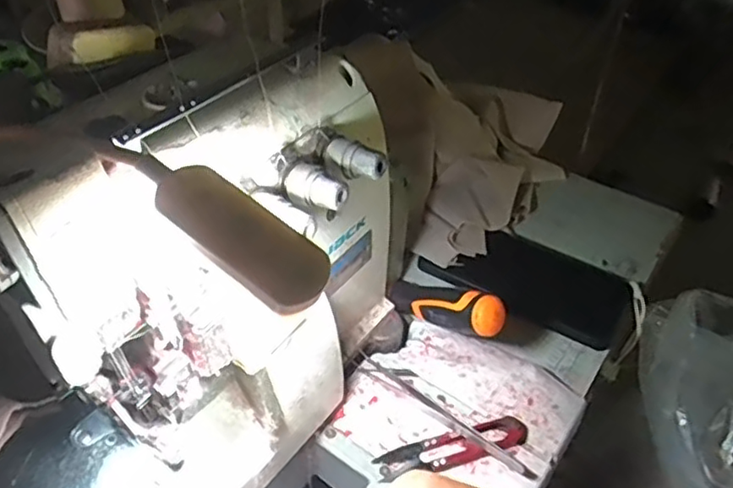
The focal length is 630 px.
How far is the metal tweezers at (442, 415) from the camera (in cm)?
44.0
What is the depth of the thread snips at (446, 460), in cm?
42.3
